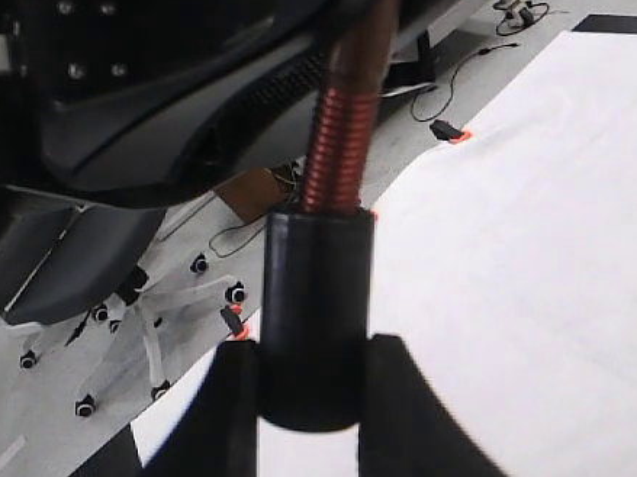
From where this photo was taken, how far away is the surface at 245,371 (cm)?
10.4 centimeters

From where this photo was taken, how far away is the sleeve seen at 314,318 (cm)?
11.1 centimeters

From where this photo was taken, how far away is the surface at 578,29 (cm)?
75.4 centimeters

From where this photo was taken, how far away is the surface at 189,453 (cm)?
8.5 centimeters

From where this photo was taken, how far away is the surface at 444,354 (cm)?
52.6 centimeters

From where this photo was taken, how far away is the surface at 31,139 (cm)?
13.4 centimeters

